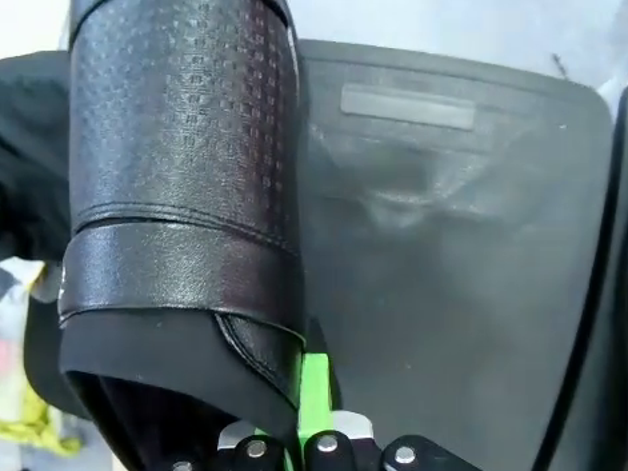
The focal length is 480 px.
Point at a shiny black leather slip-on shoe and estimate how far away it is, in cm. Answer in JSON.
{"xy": [182, 311], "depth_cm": 10.3}
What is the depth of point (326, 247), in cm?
23.6
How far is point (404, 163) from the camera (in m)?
0.222
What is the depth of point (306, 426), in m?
0.115
